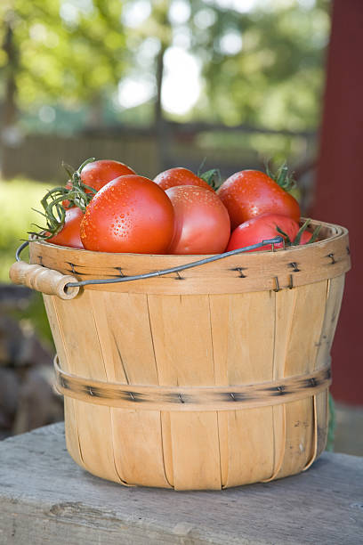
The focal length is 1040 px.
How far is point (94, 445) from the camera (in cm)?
89.2
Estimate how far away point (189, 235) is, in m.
0.856
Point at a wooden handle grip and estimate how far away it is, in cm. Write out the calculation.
Location: (43, 280)
Endpoints: (10, 269), (78, 290)
Size in pixels = √((78 - 10)² + (290 - 269)²) = 71 px
True size ≈ 5.9 cm
Depth = focal length × true size / size in pixels = 1040 × 5.9 / 71 = 86.4 cm
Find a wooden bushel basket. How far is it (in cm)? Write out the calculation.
Location: (195, 361)
Endpoints: (56, 366), (328, 355)
Size in pixels = √((328 - 56)² + (366 - 355)²) = 272 px
True size ≈ 22.3 cm
Depth = focal length × true size / size in pixels = 1040 × 22.3 / 272 = 85.3 cm
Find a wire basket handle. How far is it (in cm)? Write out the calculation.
Location: (73, 287)
Endpoints: (14, 281), (281, 241)
Size in pixels = √((281 - 14)² + (281 - 241)²) = 270 px
True size ≈ 21.9 cm
Depth = focal length × true size / size in pixels = 1040 × 21.9 / 270 = 84.4 cm
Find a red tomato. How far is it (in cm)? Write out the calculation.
Location: (129, 217)
Endpoints: (81, 225), (173, 211)
Size in pixels = √((173 - 81)² + (225 - 211)²) = 93 px
True size ≈ 7.4 cm
Depth = focal length × true size / size in pixels = 1040 × 7.4 / 93 = 82.8 cm
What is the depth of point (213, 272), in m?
0.814
